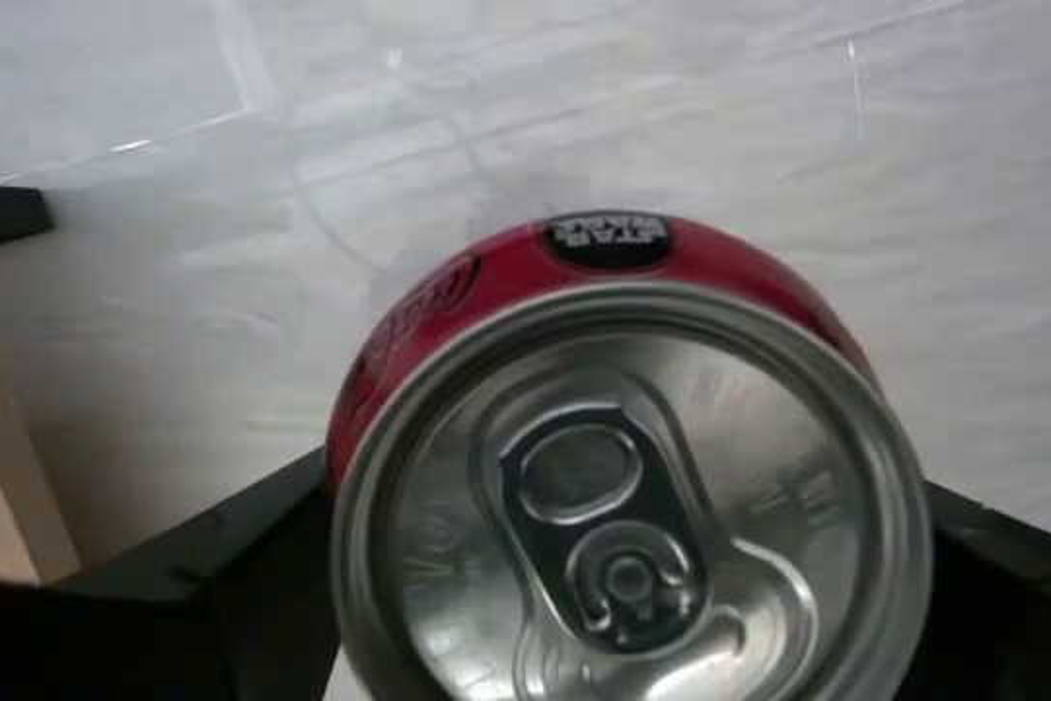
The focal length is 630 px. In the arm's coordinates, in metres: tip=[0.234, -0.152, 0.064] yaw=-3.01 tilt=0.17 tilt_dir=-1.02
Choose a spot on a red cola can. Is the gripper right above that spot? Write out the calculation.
Red cola can: at (633, 524)
Where the gripper would land: (588, 458)
Gap right in the picture ≈ 0.003 m
Gap up in the picture ≈ 0.009 m (as if seen from straight overhead; perspective puts the point's pixel below the landing spot)
Picture right, in the arm's axes = (cos(yaw), sin(yaw)) = (cos(-3.01), sin(-3.01)) = (-0.991, -0.131)
Picture up, in the arm's axes = (-sin(yaw), cos(yaw)) = (0.131, -0.991)
Move = gap right × picture right + gap up × picture up = 0.003 × (-0.991, -0.131) + 0.009 × (0.131, -0.991) = (-0.002, -0.009) m
Target = tip + move = (0.234, -0.152) + (-0.002, -0.009) = (0.232, -0.161) m
Length of the move = √((-0.002)² + (-0.009)²) = 0.009 m
Lined up (within 0.02 m)? 0.009 < 0.02, so yes
